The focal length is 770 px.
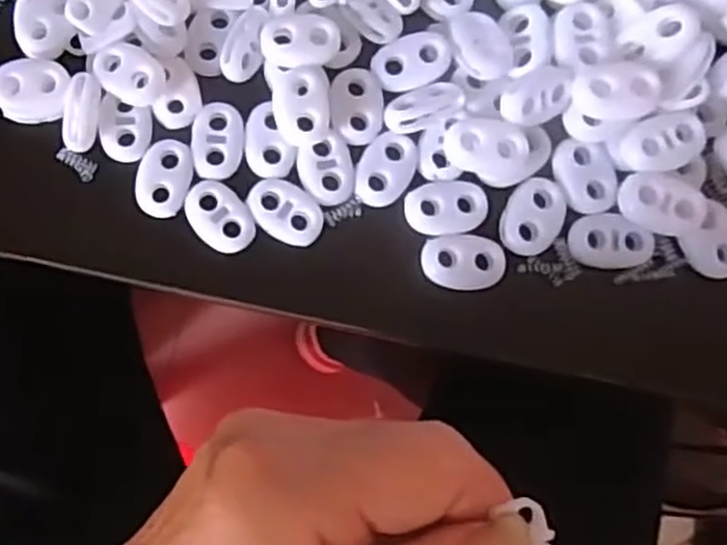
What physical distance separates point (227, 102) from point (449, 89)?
6.3 centimetres

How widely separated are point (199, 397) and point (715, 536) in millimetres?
523

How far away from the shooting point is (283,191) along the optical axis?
0.711ft

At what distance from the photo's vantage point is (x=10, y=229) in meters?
0.443

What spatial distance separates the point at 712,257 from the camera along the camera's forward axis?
0.786ft

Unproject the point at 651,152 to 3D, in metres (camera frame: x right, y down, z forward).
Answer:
(0.075, -0.034, 0.232)

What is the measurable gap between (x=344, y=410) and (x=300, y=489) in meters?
0.812

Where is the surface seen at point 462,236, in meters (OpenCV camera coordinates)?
(0.025, -0.011, 0.227)

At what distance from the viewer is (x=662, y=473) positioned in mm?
490

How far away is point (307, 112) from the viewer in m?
0.214

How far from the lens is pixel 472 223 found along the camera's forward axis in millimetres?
228

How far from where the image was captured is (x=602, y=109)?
22.6 cm

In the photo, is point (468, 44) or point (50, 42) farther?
point (468, 44)

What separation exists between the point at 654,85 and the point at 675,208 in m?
0.033

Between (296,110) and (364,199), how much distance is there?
3.2 cm

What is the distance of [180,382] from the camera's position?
3.003 ft

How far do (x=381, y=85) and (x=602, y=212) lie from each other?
71 mm

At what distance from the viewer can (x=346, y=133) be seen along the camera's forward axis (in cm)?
22.2

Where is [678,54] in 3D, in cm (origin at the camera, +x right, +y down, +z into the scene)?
(8.1, -6.0, 22.8)

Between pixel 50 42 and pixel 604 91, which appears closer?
pixel 50 42
